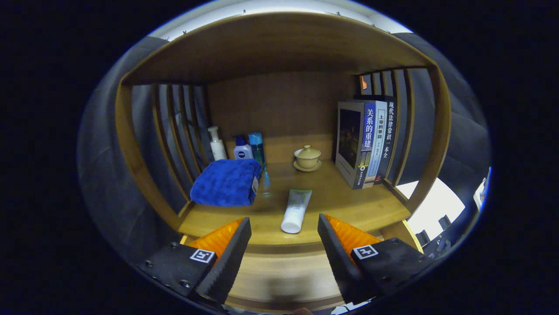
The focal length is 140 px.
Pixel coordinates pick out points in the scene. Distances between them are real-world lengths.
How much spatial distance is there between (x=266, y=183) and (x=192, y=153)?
0.24 metres

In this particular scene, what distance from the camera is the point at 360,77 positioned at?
359 mm

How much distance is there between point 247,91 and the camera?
15.97 inches

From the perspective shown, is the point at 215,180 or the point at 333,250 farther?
the point at 215,180

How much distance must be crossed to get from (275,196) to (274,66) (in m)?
0.41

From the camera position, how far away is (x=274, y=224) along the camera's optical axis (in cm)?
27.2

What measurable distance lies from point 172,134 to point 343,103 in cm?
46.4

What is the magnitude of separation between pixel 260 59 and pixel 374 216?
48.2 cm

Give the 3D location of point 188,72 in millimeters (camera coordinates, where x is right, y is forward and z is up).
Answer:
(-220, 208, 241)

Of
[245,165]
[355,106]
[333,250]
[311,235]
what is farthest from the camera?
[245,165]

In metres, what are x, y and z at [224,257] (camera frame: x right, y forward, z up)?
(-0.039, 0.069, -0.071)

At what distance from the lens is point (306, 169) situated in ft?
1.47

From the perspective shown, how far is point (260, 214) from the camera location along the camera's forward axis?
0.984 feet

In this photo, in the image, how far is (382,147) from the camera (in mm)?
289

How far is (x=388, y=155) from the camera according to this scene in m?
0.30

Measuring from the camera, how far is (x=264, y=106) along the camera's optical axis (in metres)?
0.44

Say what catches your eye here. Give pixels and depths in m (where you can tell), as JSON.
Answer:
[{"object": "countertop", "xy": [349, 205], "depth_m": 0.295}, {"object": "cabinet", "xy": [131, 144]}]

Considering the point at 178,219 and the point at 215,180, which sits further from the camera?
the point at 215,180
